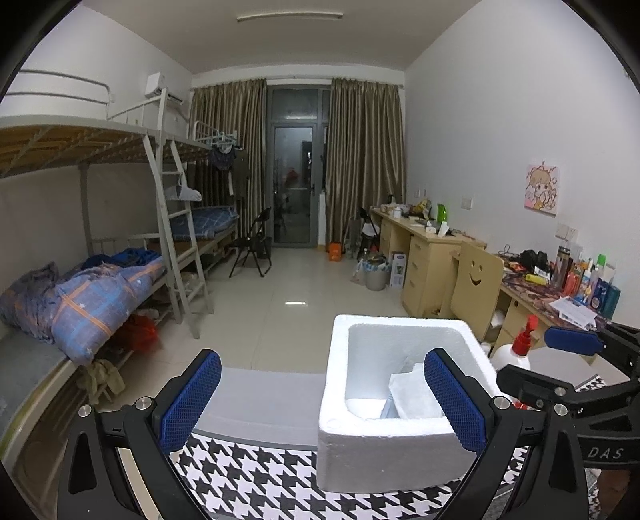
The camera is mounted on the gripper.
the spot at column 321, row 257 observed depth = 11.4 ft
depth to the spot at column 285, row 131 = 10.7 ft
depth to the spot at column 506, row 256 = 4.0 ft
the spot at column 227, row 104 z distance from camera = 9.3 ft
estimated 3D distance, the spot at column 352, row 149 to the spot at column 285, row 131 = 3.5 ft
